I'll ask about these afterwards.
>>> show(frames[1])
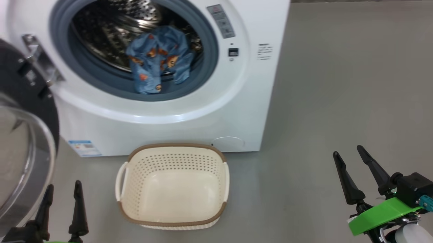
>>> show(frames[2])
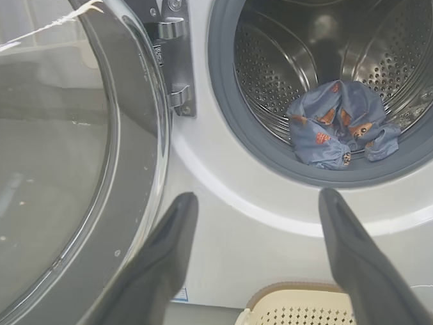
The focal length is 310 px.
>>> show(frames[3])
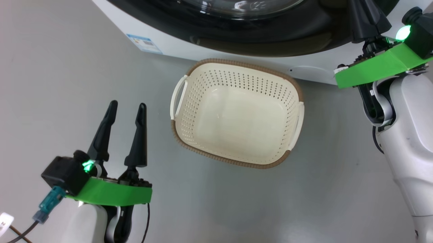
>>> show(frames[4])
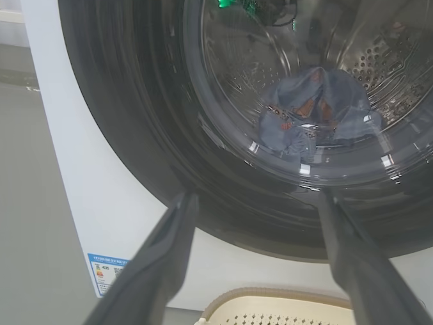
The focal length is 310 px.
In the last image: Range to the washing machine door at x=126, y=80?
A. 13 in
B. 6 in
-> A
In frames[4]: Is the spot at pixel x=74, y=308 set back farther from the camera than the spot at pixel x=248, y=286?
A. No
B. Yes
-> B
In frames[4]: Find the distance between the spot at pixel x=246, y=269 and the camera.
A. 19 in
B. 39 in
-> A
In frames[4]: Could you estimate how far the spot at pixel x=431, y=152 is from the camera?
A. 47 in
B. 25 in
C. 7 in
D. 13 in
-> D
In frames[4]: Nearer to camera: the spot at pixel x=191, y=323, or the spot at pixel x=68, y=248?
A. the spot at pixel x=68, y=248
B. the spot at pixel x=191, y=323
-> B
